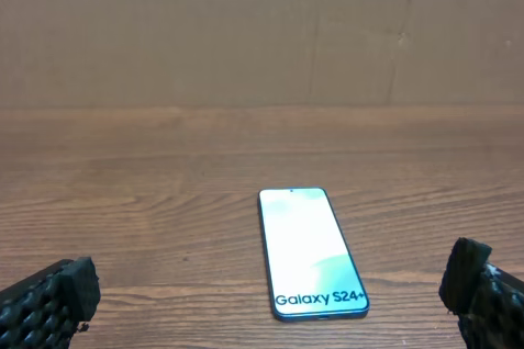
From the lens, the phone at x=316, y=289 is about 11.4 inches away.
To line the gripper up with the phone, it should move 1.9 inches to the right and 6.1 inches down.
